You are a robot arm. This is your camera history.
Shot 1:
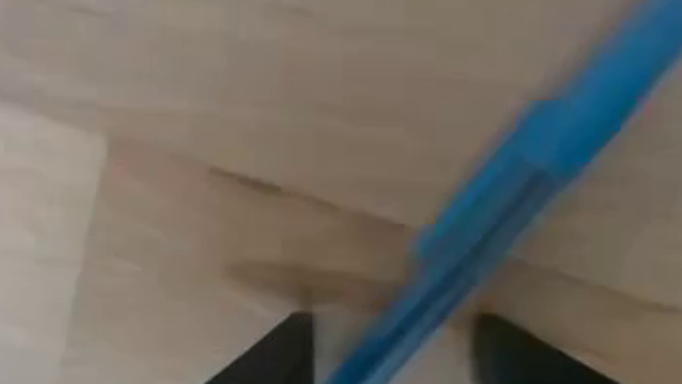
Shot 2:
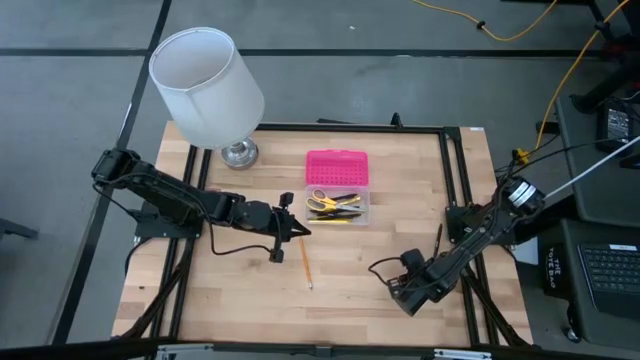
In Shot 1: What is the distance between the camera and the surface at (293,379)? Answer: 7.5 centimetres
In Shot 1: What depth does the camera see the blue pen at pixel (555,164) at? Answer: 9.7 centimetres
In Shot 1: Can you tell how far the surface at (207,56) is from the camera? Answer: 9.3 centimetres
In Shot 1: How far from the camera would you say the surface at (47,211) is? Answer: 10.1 centimetres
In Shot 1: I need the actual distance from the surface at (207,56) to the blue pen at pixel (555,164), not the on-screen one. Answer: 5.5 centimetres
